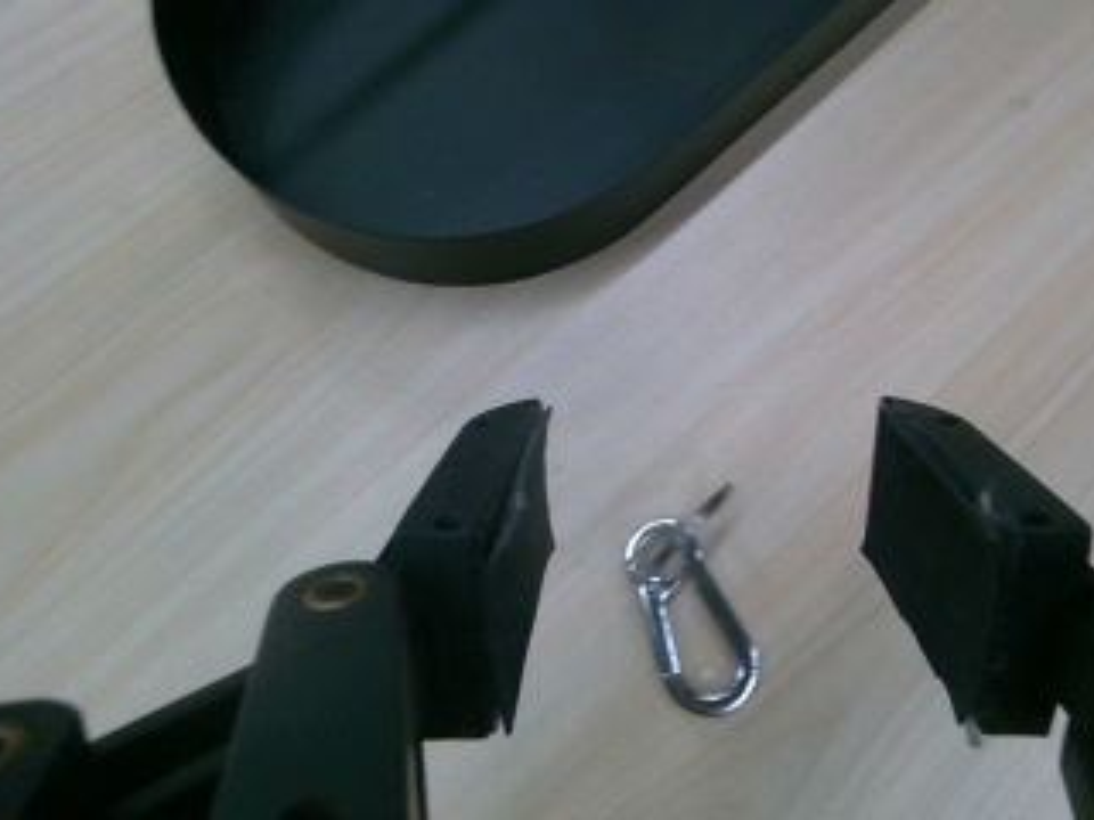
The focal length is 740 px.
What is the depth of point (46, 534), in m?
0.185
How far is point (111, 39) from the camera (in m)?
0.218
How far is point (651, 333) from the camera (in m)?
0.198
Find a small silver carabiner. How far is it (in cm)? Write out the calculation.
Location: (668, 538)
Opposite edges: (676, 519), (711, 714)
Span in the image = √((711 - 676)² + (714 - 519)²) = 198 px
True span ≈ 4.7 cm
Distance from the camera = focal length × true span / span in the image = 740 × 4.7 / 198 = 17.6 cm
